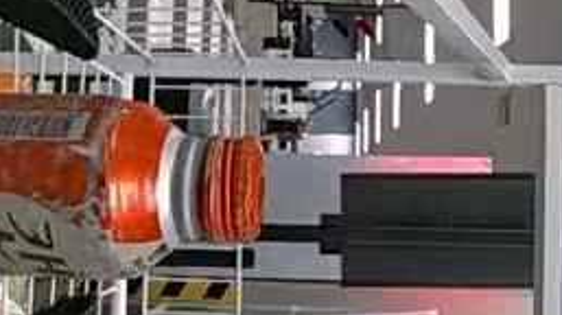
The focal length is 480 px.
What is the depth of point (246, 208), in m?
0.15
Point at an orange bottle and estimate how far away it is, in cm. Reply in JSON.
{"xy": [49, 184], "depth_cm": 13.8}
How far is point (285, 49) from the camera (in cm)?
912.3
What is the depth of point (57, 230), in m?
0.14
